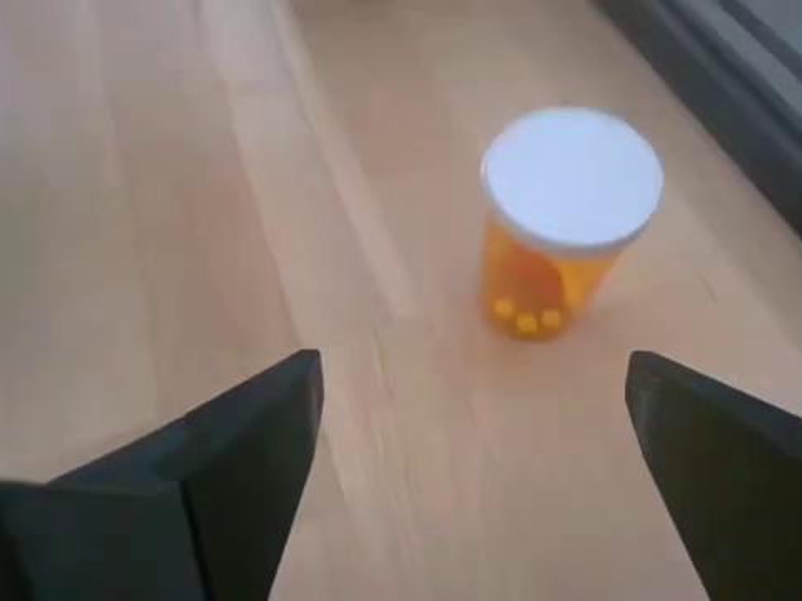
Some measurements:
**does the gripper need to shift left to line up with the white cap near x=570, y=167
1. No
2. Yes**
1. No

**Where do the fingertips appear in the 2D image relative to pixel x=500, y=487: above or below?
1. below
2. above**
2. above

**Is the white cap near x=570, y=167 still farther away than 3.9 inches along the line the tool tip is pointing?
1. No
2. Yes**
1. No

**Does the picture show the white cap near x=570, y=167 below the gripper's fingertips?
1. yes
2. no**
2. no

